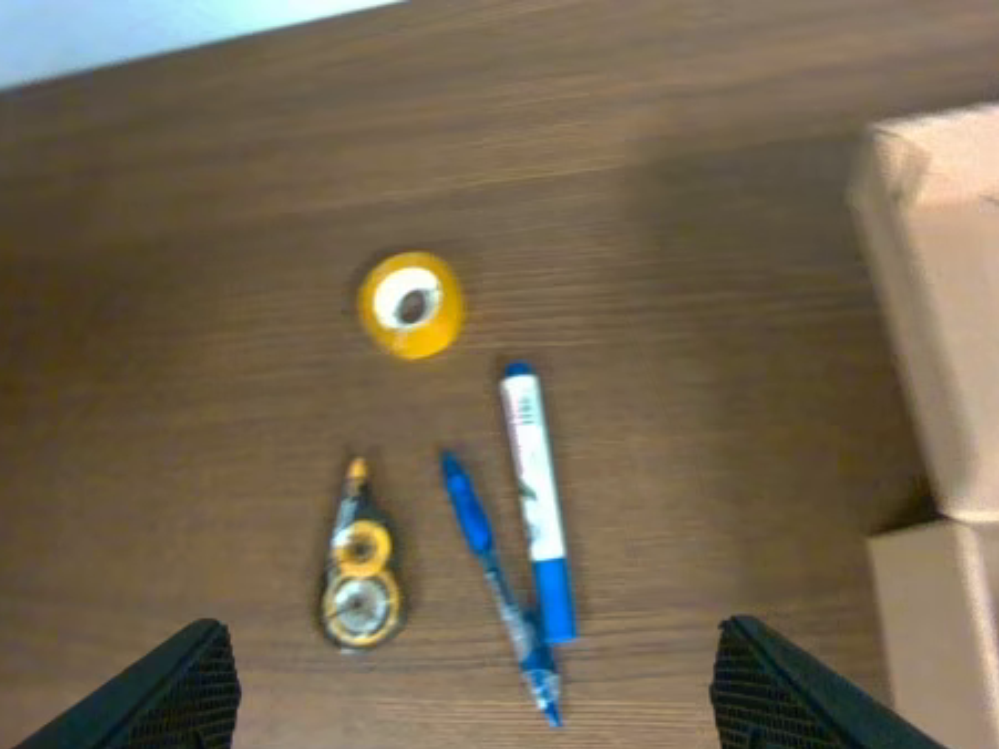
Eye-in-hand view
Operator: how wide the yellow tape roll at <410, 295> is in inches? Return JSON.
Robot: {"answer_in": 2.2}
Operator: In this picture, how far from the camera is the whiteboard marker in inches? Return JSON.
Robot: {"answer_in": 14.4}
Operator: The blue pen at <534, 654> and the yellow tape roll at <410, 295>: which is further from the camera? Return JSON.
Robot: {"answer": "yellow tape roll"}
Operator: Calculate the distance from the yellow tape roll at <410, 295> to the blue pen at <534, 654>. [inches] Return JSON.
Robot: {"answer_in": 8.1}
